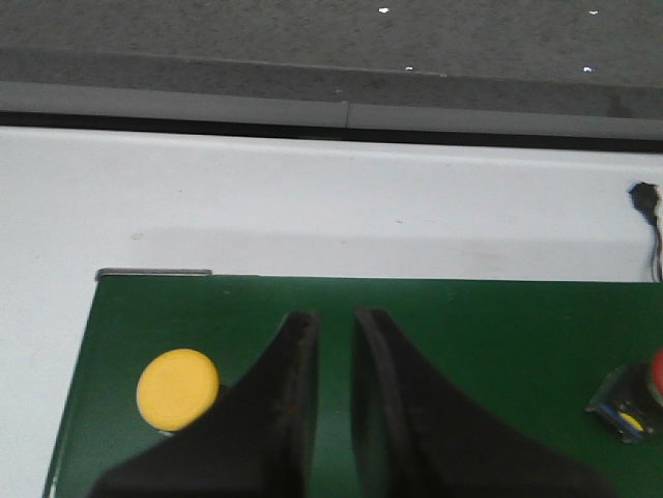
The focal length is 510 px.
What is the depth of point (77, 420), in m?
0.300
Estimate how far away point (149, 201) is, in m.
0.455
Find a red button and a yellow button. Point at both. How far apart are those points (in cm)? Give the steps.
Red button: at (634, 399), depth ≈ 31.0 cm
Yellow button: at (178, 388), depth ≈ 25.5 cm
Gap in the image plane ≈ 26.1 cm
Depth gap = 31.0 - 25.5 = 5.5 cm
Straight-line distance = sqrt(gap in the image plane^2 + depth gap^2) = sqrt(26.1^2 + 5.5^2) = 26.7 cm
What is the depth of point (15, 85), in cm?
45.6
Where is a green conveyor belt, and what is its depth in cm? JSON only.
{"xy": [477, 332], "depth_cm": 33.9}
